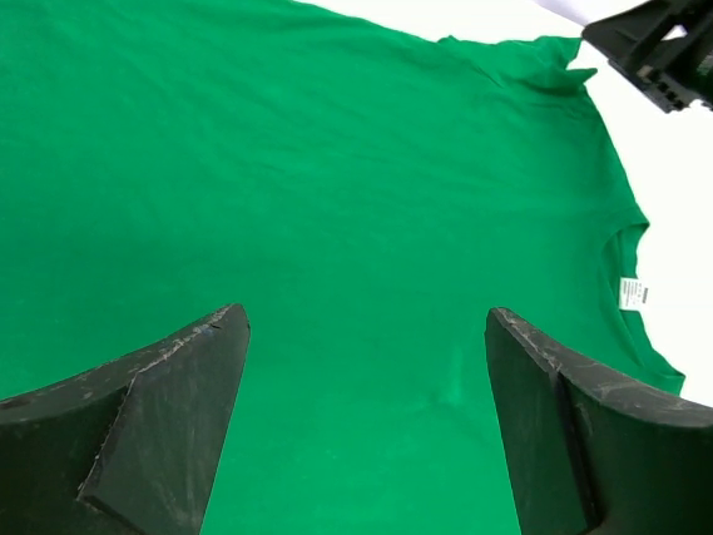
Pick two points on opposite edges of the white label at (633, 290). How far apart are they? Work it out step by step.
True size ≈ 3.1 cm
Edge pixels: (633, 278), (633, 310)
Apparent size = 310 - 278 = 32 px
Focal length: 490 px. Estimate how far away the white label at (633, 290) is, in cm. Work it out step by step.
Depth = focal length · true size / apparent size = 490 · 3.1 / 32 = 47.5 cm
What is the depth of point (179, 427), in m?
0.102
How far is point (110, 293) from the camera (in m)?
0.291
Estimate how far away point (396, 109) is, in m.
0.422
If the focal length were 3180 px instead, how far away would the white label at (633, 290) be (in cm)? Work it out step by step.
Depth = focal length · true size / apparent size = 3180 · 3.1 / 32 = 308.1 cm
